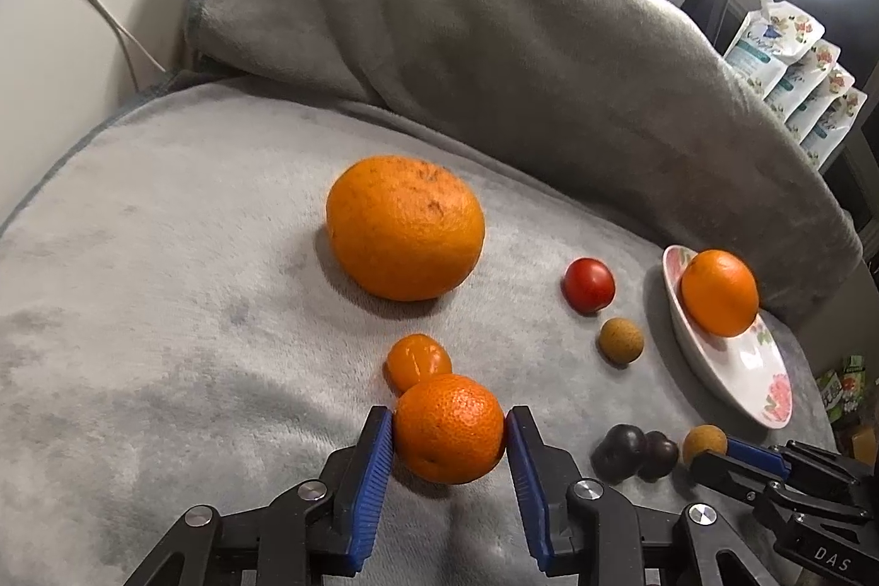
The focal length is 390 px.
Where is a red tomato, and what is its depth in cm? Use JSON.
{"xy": [589, 286], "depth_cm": 21.7}
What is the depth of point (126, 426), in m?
0.093
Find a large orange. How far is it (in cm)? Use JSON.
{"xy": [407, 229], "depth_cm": 14.6}
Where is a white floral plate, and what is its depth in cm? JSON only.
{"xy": [743, 369], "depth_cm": 27.3}
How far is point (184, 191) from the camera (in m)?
0.163
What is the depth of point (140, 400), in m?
0.100
